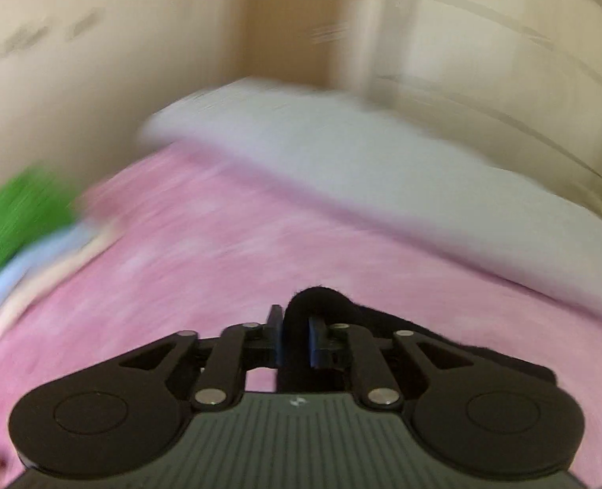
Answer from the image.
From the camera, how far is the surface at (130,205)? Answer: 574 mm
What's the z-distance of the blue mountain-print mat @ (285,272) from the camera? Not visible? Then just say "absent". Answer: absent
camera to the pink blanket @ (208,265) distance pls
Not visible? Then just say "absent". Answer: 500 mm
